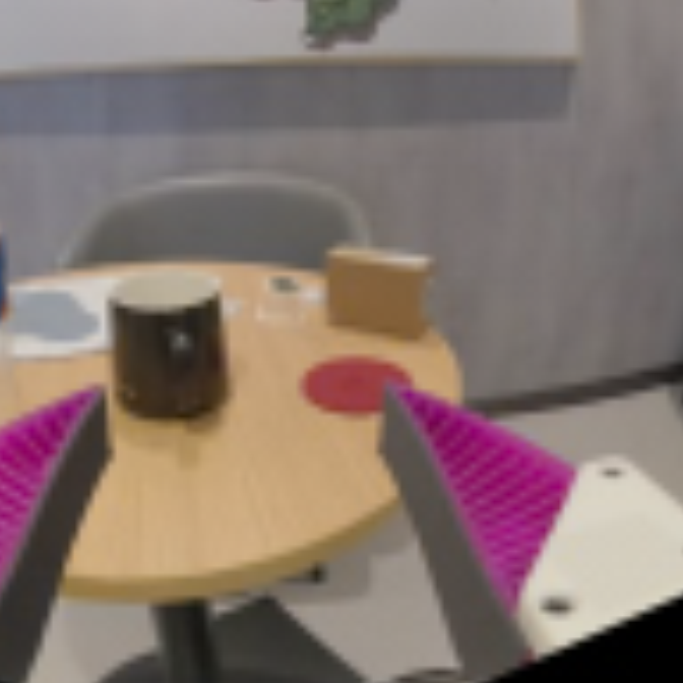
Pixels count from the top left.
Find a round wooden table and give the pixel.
[160, 494]
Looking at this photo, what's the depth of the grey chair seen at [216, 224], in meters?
About 1.37 m.
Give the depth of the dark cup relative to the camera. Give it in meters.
About 0.45 m.
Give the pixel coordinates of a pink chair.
No pink chair in this image.
